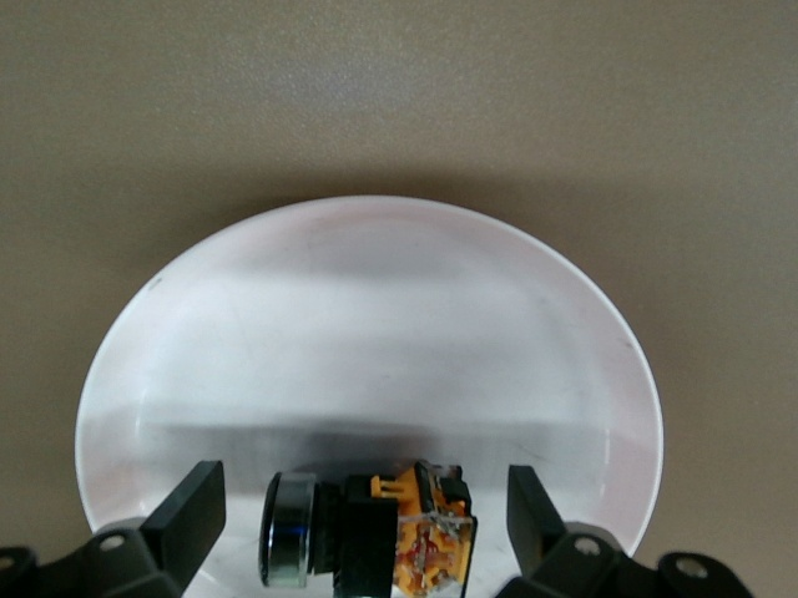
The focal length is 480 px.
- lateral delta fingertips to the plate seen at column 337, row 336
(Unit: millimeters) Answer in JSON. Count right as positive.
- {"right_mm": -10}
